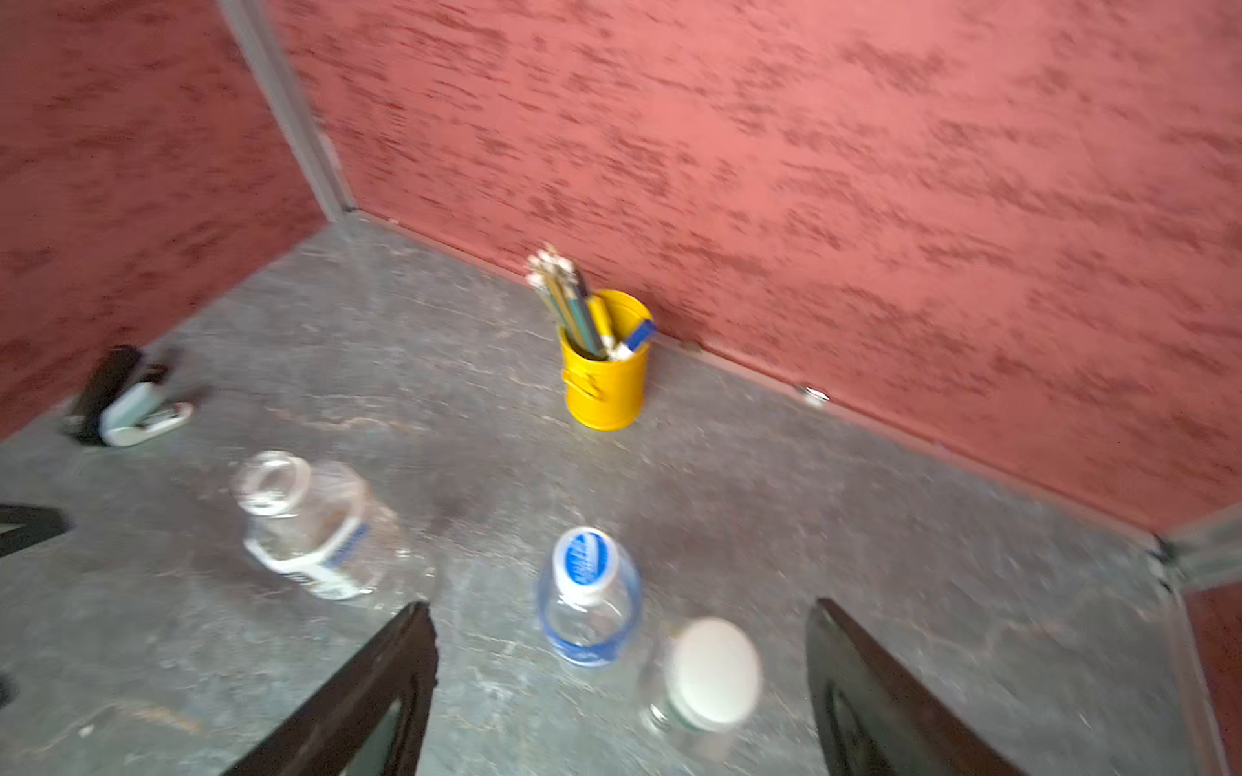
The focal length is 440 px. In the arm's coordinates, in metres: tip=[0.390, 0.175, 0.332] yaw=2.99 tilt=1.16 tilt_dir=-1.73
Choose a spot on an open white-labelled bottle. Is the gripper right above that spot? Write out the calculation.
Open white-labelled bottle: at (310, 531)
Going straight down, the gripper lands at: (606, 731)
Error right in the image ~ -0.172 m
Error up in the image ~ 0.073 m
Image right, in the arm's axes = (cos(yaw), sin(yaw)) = (cos(2.99), sin(2.99)) = (-0.989, 0.151)
Image up, in the arm's axes = (-sin(yaw), cos(yaw)) = (-0.151, -0.989)
Move = error right * image right + error up * image up = -0.172 * (-0.989, 0.151) + 0.073 * (-0.151, -0.989) = (0.159, -0.098) m
New position = tip + move = (0.390, 0.175) + (0.159, -0.098) = (0.549, 0.077) m
Distance to move = sqrt(0.159**2 + (-0.098)**2) = 0.187 m
Lined up (within 0.02 m)? 0.187 >= 0.02, so no
